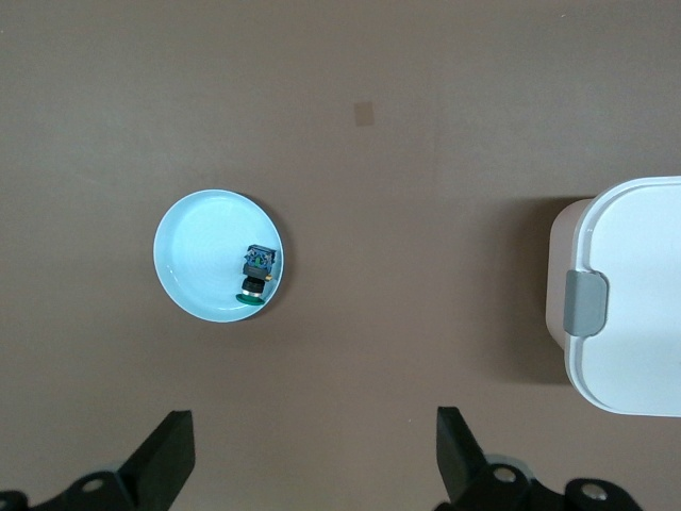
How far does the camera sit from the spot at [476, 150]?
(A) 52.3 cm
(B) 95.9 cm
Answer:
A
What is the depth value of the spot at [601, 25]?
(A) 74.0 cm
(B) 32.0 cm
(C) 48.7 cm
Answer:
C
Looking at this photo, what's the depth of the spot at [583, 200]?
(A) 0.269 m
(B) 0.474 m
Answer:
B
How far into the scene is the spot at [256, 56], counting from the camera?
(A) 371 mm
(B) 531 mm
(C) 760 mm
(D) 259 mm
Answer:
B
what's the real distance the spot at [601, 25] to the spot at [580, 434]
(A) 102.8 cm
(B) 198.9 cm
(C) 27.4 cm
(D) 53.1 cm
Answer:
D
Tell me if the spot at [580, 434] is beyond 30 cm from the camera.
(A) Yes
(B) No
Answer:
A
